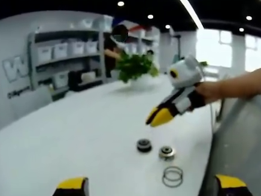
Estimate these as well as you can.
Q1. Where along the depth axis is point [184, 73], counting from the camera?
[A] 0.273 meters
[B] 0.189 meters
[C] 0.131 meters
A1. A

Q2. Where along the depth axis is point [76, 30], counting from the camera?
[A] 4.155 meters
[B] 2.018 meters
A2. B

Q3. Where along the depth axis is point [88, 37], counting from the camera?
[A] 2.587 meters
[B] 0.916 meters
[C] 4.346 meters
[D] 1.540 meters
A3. A

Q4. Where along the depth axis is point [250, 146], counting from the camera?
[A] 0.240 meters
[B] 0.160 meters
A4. B

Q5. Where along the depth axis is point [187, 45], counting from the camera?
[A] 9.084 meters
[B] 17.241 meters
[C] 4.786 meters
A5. C

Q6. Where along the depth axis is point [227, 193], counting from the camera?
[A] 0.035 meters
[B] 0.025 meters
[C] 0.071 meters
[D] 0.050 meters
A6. D

